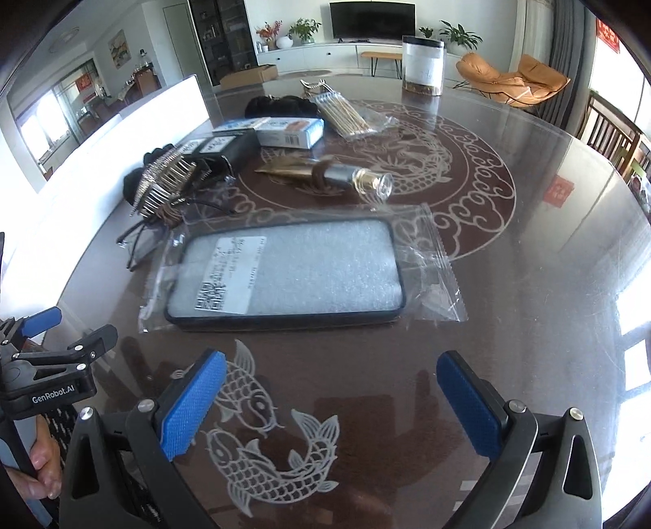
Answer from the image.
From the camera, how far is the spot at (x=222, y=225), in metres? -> 0.198 metres
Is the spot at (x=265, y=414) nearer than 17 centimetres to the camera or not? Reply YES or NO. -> YES
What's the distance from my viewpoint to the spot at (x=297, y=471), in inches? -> 4.0 inches
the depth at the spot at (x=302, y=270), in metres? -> 0.151 metres
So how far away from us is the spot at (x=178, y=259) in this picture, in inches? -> 7.2 inches
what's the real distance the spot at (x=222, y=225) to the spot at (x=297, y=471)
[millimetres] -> 191 millimetres
